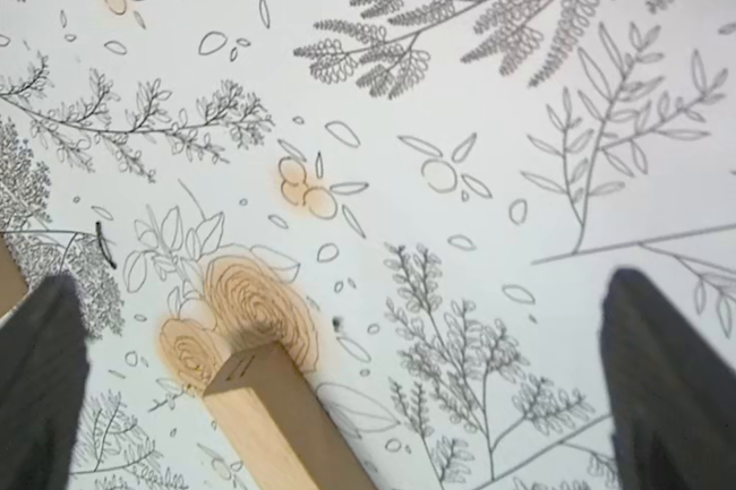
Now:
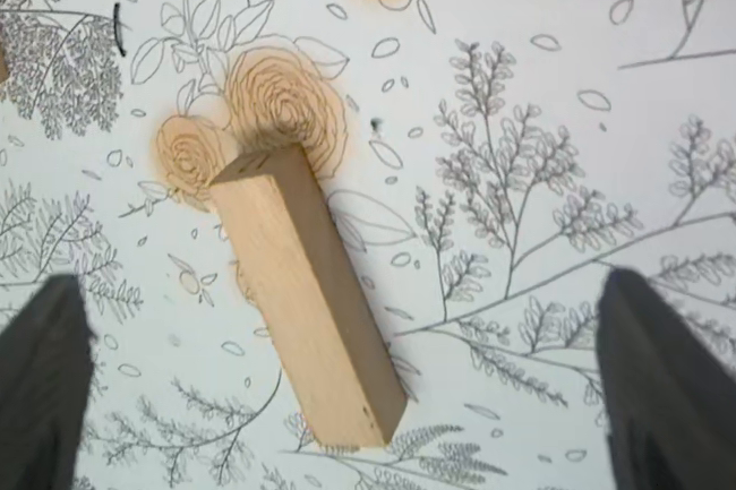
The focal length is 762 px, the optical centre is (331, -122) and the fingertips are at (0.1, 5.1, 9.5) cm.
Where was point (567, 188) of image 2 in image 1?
[518, 376]
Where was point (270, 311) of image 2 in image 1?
out of view
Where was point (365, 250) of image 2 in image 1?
[360, 437]
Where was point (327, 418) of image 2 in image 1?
out of view
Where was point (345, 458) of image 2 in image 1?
out of view
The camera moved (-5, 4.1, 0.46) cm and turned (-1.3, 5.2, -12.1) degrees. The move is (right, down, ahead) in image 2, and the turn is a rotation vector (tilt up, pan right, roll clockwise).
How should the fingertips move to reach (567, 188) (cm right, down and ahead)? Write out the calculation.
In image 1: (518, 376)
Lens distortion: small
With the camera's turn undone = (518, 376) rotated by (1.3, -5.2, 12.1) degrees = (341, 366)
Disparity in x = 341 - 567 = -226 px
Pixels from centre = 341 - 331 = 10 px
Depth = (focal length * move right - pixels from centre * move ahead) / disparity = (762 * (-5) - 10 * 0.46) / (-226) = (-3810 - 4.6) / (-226) = -3814.6 / (-226) = 16.9 cm
Right of the camera ≈ 5.2 cm
Down from the camera ≈ 6.4 cm
From the fingertips = (right, down, depth) - fingertips = (5.2, 6.4, 16.9) - (0.1, 5.1, 9.5) = (5.1, 1.3, 7.4) cm
Between the fingers? no
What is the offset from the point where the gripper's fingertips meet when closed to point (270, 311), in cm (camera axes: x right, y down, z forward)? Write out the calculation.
In image 1: out of view, so can't triangulate
Estimated depth ≈ 20.8 cm
Right of the camera ≈ -1.7 cm
Down from the camera ≈ 11.0 cm
From the fingertips = (right, down, depth) - fingertips = (-1.7, 11.0, 20.8) - (0.1, 5.1, 9.5) = (-1.8, 5.9, 11.3) cm
Between the fingers? no
